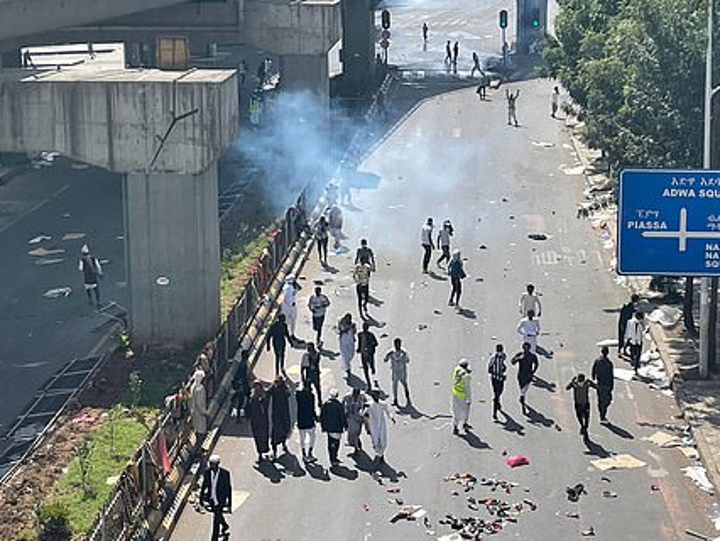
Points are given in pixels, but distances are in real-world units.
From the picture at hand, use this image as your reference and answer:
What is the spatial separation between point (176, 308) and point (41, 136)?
12.5ft

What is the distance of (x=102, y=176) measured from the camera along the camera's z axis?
4616cm

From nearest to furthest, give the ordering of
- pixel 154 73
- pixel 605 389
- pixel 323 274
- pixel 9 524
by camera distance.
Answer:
pixel 9 524 → pixel 605 389 → pixel 154 73 → pixel 323 274

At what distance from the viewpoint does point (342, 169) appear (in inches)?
1791

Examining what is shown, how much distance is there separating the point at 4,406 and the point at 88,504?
5862 mm

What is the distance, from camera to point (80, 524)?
18119 mm

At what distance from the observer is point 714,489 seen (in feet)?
64.8

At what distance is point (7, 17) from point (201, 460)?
11724 millimetres

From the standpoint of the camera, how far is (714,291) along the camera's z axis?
2405cm

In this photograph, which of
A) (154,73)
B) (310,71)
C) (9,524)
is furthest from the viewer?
(310,71)

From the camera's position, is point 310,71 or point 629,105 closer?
point 629,105

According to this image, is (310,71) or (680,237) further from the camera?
(310,71)

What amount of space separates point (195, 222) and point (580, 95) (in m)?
20.4

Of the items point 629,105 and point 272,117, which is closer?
point 629,105

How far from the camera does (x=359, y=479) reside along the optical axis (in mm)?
20132

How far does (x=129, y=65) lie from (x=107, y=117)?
36.7m

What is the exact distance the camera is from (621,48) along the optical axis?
29.3 meters

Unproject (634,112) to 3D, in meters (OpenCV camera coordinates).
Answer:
(5.31, -3.05, 28.61)

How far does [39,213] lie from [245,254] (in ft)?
29.3

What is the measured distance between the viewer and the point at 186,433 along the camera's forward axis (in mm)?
21120

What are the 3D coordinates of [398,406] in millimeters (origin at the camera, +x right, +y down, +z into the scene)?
(597, 2127, 23448)

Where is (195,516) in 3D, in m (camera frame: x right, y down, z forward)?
(-2.06, 3.08, 18.97)

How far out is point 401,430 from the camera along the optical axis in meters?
22.3
